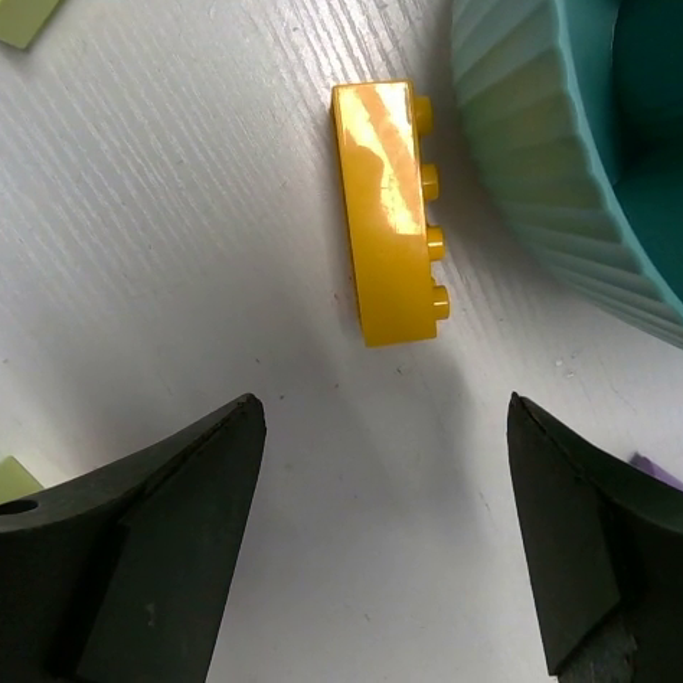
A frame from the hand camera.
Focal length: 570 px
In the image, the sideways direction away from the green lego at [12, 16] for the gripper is right.
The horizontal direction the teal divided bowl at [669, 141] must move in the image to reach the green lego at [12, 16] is left.
